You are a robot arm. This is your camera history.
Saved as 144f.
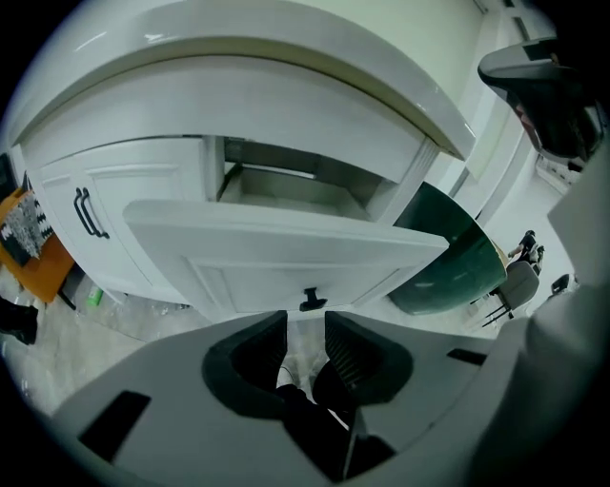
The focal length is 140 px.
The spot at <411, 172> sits 7.6 in from the camera.
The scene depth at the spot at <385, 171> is 7.5 in.
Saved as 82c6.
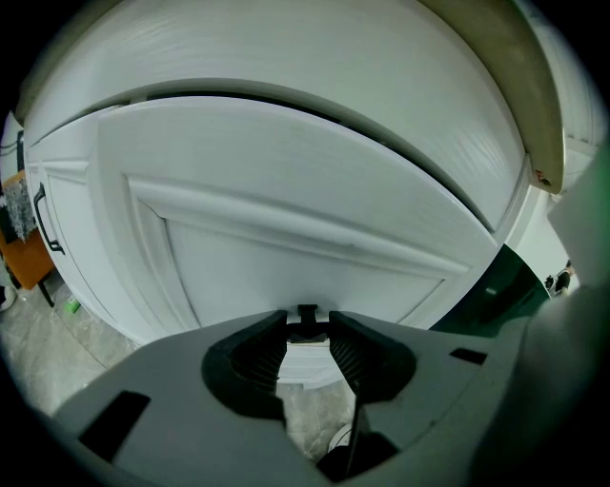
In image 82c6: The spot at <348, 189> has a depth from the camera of 2.3 in.
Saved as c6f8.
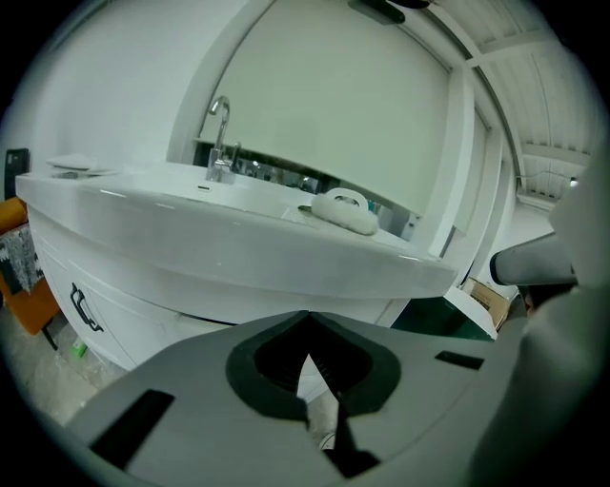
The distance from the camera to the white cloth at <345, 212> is 12.8 in.
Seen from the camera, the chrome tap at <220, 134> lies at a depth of 14.4 in.
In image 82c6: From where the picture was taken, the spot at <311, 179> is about 2.1 in away.
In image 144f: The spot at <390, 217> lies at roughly 10.6 in from the camera.
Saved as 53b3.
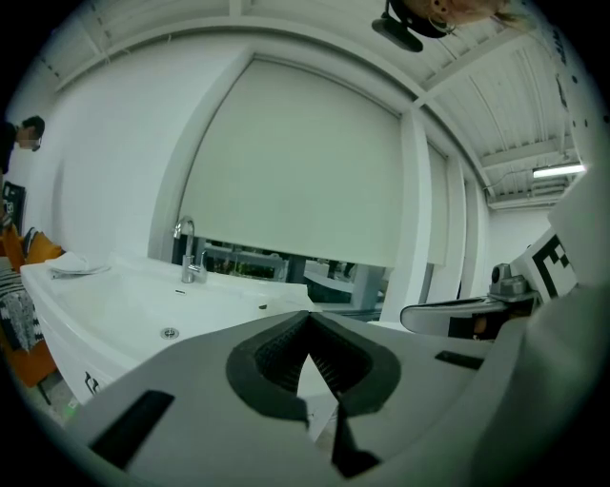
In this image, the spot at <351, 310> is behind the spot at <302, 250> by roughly 18.7 in.
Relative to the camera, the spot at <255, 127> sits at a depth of 28.9 in.
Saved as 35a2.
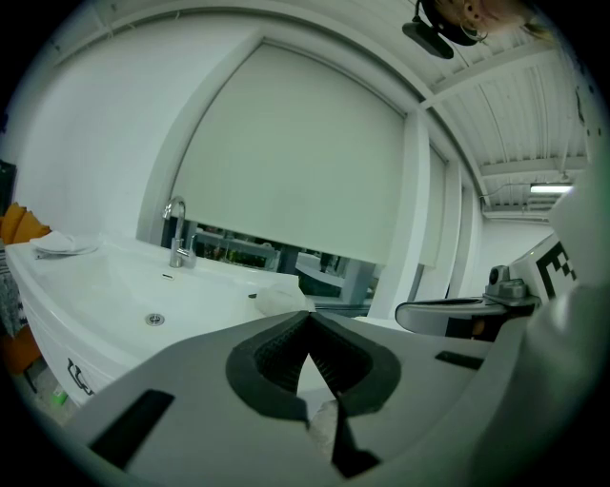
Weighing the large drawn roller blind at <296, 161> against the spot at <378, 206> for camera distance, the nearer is the large drawn roller blind at <296, 161>.
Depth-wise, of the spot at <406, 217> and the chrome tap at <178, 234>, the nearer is the chrome tap at <178, 234>.
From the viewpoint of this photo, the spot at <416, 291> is 63.6 in away.
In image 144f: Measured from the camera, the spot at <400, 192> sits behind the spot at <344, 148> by 2.5 in.
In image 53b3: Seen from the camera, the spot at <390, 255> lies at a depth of 40.9 in.
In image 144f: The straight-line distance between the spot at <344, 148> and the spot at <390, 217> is 7.1 in.
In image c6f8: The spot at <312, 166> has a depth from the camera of 26.8 in.
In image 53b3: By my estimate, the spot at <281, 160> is 31.0 in from the camera.
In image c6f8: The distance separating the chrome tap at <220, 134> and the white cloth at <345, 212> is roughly 18.5 in.
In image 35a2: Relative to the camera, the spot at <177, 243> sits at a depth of 16.7 in.
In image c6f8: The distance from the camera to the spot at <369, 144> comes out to 26.8 in.
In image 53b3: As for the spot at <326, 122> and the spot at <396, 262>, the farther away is the spot at <396, 262>.
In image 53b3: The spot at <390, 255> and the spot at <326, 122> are 44.2 in apart.
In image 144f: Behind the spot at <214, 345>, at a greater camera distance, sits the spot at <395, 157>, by 4.9 in.
